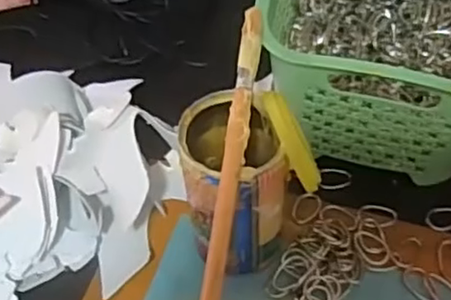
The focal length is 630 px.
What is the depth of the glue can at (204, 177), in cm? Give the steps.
Edge pixels: (219, 91), (252, 273)
Physical span ≈ 11.9 cm
Span in pixels = √((252 - 219)² + (273 - 91)²) = 185 px
Depth = focal length · physical span / span in pixels = 630 · 11.9 / 185 = 40.5 cm
